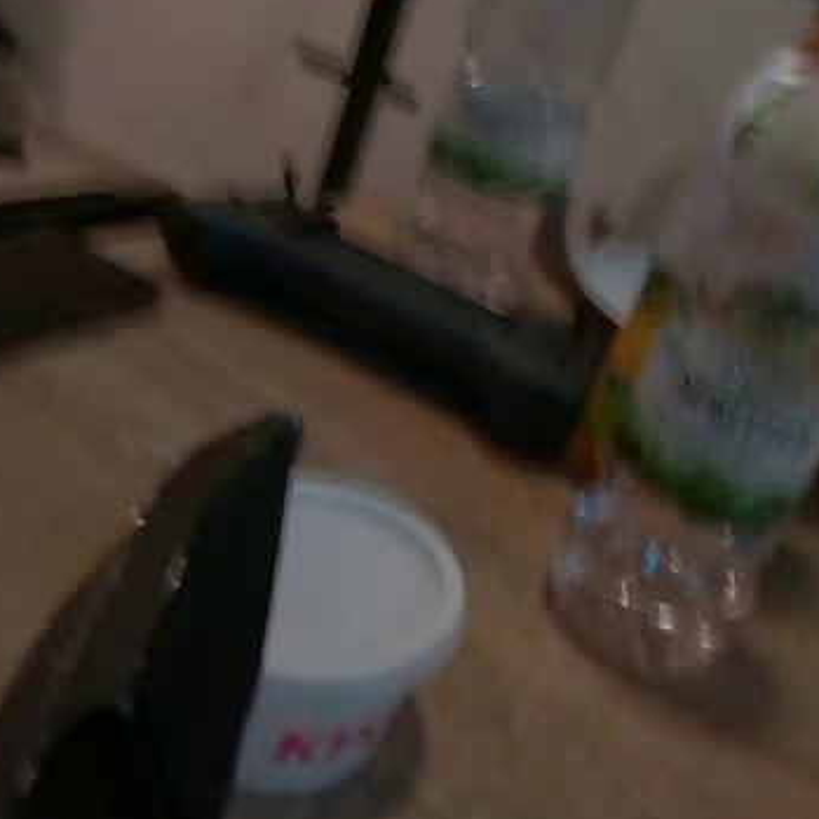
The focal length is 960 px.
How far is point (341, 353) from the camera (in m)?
0.41
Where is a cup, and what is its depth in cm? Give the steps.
Location: (336, 632)
Edge pixels: (333, 785), (388, 495)
Apparent size = sqrt((388 - 333)**2 + (785 - 495)**2) = 295 px
Real size ~ 6.7 cm
Distance from the camera = focal length * real size / apparent size = 960 * 6.7 / 295 = 21.8 cm
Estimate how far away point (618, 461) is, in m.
0.29
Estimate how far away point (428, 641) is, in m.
0.21
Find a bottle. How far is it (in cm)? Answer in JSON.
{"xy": [773, 362], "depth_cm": 26.1}
